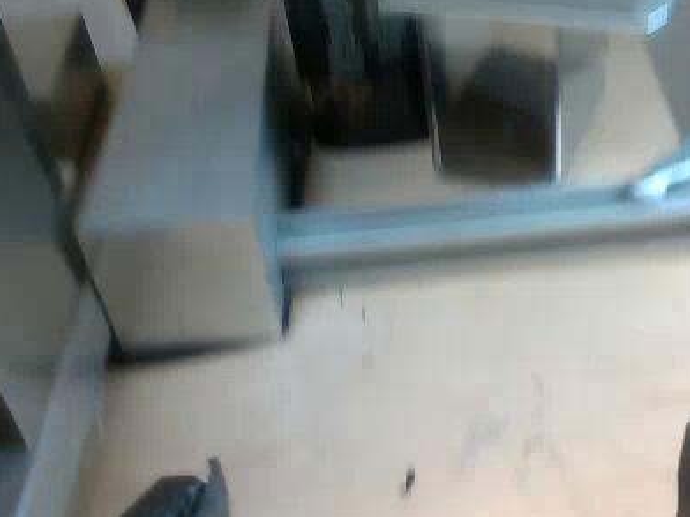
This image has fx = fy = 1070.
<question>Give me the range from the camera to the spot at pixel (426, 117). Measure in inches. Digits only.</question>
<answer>25.1</answer>
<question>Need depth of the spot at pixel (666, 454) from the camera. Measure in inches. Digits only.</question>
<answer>17.3</answer>
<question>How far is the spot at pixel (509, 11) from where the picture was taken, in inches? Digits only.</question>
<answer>20.0</answer>
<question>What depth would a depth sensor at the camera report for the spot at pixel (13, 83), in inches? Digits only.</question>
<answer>18.7</answer>
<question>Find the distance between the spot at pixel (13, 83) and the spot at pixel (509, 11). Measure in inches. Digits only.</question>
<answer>8.7</answer>
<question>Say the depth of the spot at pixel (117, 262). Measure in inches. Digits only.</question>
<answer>19.6</answer>
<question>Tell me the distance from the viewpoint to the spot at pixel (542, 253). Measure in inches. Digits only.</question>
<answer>21.5</answer>
